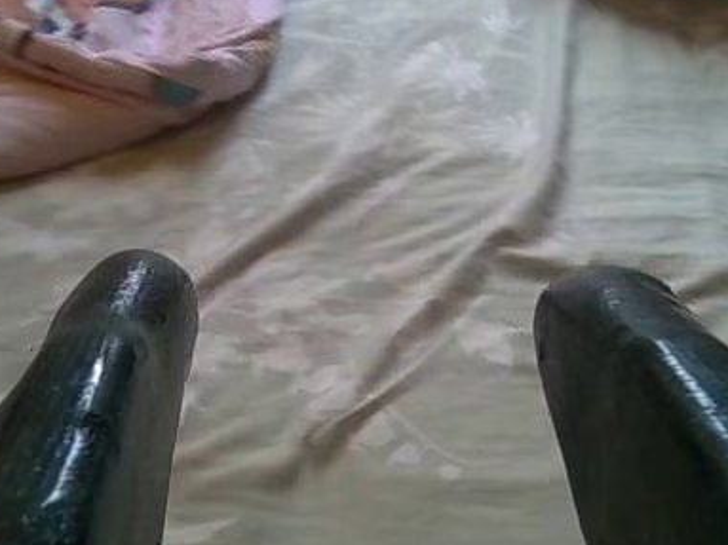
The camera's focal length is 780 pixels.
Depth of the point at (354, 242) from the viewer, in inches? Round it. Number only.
19

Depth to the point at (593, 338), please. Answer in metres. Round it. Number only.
0.09

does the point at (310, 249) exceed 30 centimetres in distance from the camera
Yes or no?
Yes.

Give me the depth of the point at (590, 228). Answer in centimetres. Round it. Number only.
50

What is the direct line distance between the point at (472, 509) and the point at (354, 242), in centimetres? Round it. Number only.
19

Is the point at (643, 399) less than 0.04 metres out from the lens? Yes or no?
No.

